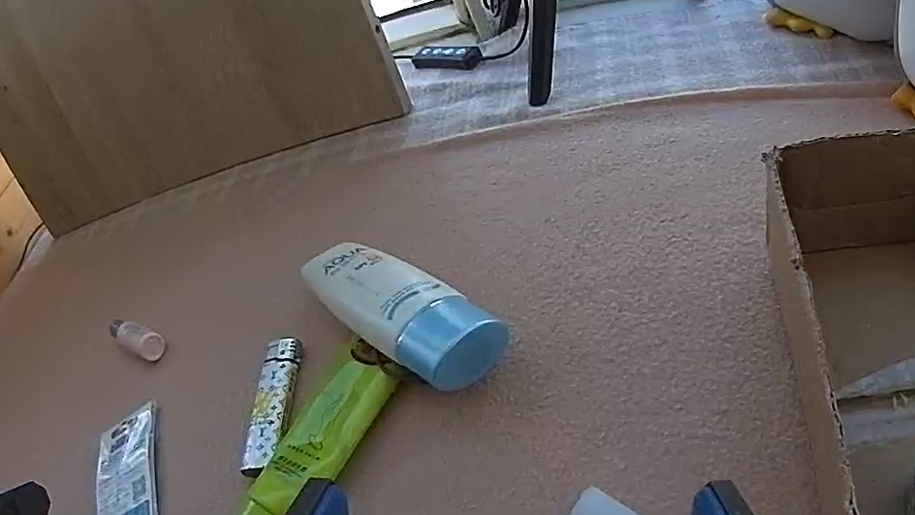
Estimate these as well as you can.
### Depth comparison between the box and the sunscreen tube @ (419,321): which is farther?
sunscreen tube

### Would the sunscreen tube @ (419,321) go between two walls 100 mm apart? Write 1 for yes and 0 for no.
1

